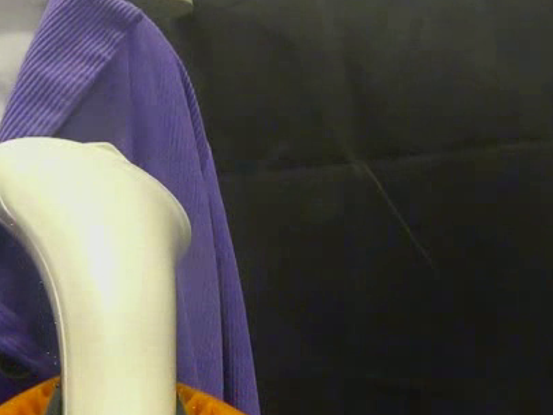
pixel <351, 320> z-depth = 0.66 metres
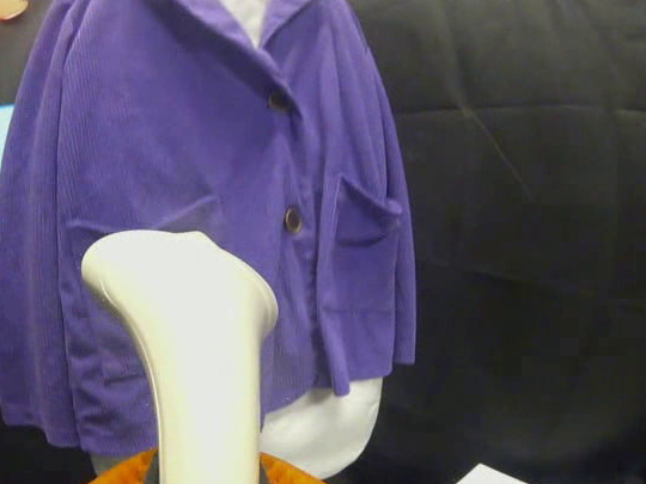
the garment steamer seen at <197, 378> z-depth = 0.11 metres
